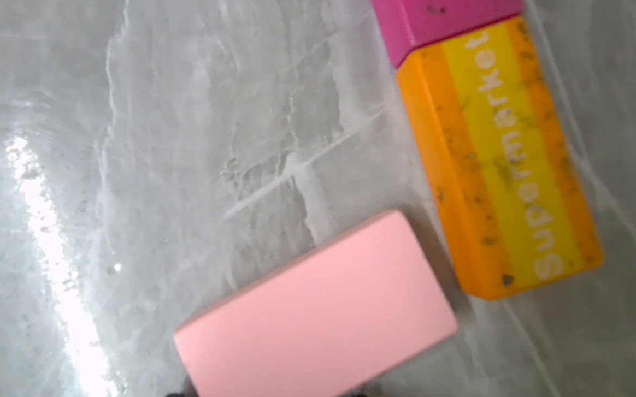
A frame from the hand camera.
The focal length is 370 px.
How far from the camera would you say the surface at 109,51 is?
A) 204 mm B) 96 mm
B
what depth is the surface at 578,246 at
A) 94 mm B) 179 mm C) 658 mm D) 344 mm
A
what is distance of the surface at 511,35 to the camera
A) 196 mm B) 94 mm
B
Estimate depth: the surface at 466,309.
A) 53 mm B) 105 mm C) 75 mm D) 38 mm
B
